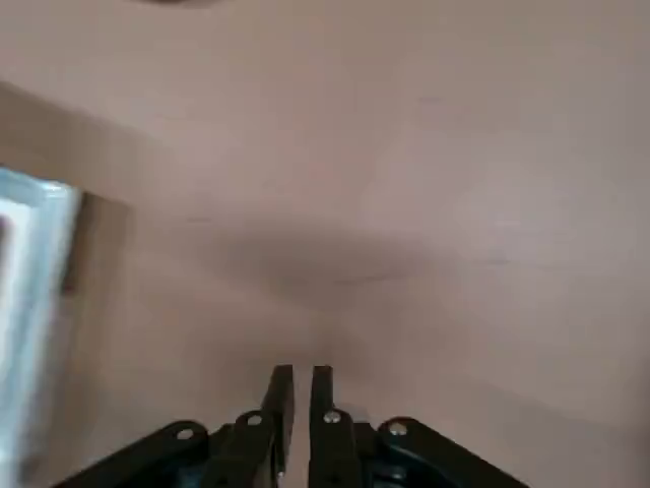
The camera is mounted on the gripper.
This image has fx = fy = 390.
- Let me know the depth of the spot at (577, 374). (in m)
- About 0.216 metres.
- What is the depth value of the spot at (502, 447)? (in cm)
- That's 22.5 centimetres.
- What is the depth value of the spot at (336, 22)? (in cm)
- It's 24.5 centimetres away.
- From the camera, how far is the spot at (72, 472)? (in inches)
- About 11.6 inches.
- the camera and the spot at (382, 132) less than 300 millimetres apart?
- yes
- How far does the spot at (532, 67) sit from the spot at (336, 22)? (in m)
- Somewhere around 0.119 metres.
